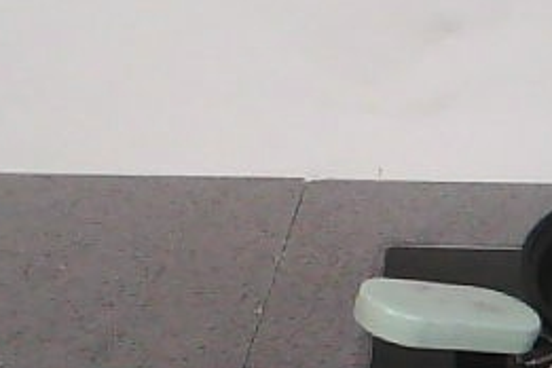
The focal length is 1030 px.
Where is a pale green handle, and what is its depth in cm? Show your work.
Position in the image: (411, 311)
Edges: (354, 308), (539, 326)
Apparent size = sqrt((539 - 354)^2 + (326 - 308)^2) = 186 px
True size: about 6.2 cm
Depth = focal length * true size / apparent size = 1030 * 6.2 / 186 = 34.3 cm
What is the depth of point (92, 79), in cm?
68.1
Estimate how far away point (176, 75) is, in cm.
67.3
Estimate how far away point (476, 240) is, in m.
0.613
